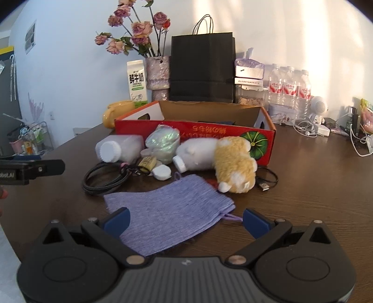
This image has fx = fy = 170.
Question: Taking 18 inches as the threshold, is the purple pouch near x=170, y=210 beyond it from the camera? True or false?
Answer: false

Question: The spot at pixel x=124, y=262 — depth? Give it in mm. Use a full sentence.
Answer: The camera sees the spot at pixel x=124, y=262 at a depth of 53 millimetres.

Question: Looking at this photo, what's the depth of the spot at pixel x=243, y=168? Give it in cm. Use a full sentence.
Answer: From the lens, the spot at pixel x=243, y=168 is about 21.6 centimetres away.

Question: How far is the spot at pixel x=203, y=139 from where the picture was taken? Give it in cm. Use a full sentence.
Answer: The z-distance from the camera to the spot at pixel x=203, y=139 is 28.0 centimetres.

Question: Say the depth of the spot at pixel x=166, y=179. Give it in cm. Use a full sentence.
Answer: From the viewpoint of this photo, the spot at pixel x=166, y=179 is 27.3 centimetres away.

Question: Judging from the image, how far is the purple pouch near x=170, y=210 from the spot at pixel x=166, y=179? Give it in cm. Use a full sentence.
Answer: Between the purple pouch near x=170, y=210 and the spot at pixel x=166, y=179, the distance is 7.2 centimetres.

